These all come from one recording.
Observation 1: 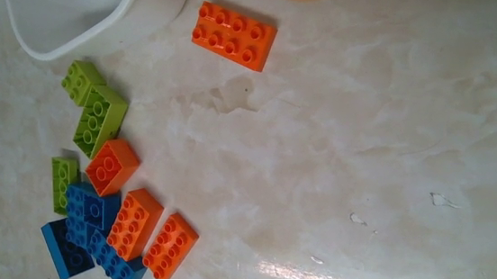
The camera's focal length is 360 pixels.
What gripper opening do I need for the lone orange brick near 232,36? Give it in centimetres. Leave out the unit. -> 3.2
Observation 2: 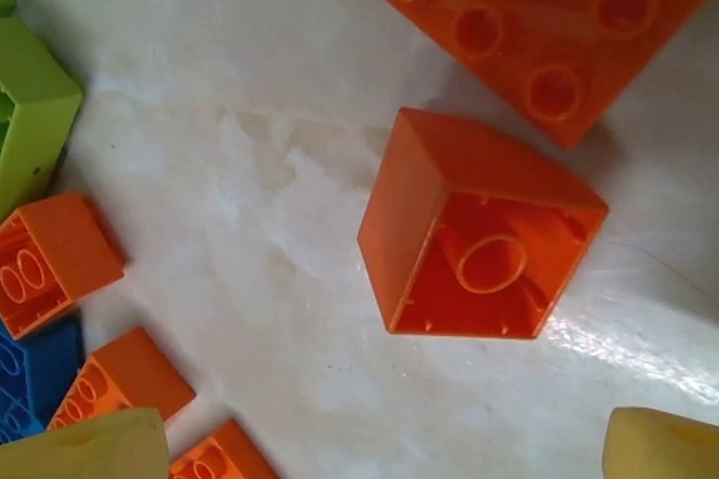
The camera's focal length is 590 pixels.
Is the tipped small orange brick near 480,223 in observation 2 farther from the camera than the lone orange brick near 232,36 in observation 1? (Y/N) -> N
